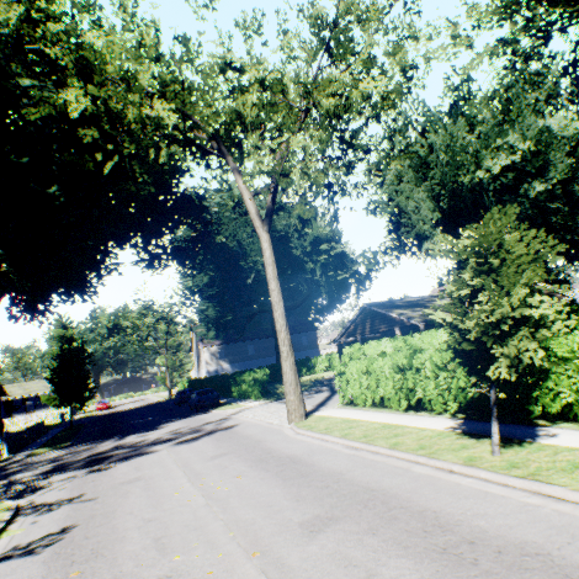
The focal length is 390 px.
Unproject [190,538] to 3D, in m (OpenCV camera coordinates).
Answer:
(-1.80, 4.62, 7.37)

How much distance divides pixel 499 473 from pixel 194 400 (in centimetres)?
2832

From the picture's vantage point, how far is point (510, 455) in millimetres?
7747

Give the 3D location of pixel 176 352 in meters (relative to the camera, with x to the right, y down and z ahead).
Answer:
(-21.98, 12.74, 80.79)

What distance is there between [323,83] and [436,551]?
18358 mm

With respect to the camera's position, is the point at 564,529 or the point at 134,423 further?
the point at 134,423

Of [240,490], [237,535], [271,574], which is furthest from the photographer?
[240,490]

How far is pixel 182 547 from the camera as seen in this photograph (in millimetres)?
7064

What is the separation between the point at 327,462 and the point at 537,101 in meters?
17.5

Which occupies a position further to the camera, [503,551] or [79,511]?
[79,511]

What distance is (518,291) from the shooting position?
21.8 ft

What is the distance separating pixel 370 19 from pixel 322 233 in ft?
105

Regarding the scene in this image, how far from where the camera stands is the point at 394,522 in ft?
20.3

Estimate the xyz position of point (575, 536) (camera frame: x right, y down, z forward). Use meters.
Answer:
(3.75, 3.23, 4.70)

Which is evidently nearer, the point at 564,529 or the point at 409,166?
the point at 564,529

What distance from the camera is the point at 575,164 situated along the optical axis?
2705cm

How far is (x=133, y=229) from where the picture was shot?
36996 millimetres

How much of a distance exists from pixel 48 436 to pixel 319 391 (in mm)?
22950

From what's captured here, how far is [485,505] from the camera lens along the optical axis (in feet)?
19.9

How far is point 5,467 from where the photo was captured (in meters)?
21.5

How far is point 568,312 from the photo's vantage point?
71.8 ft

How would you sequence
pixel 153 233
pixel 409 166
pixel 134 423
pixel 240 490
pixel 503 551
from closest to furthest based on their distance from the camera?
pixel 503 551
pixel 240 490
pixel 134 423
pixel 409 166
pixel 153 233

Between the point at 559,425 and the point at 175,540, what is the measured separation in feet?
29.5
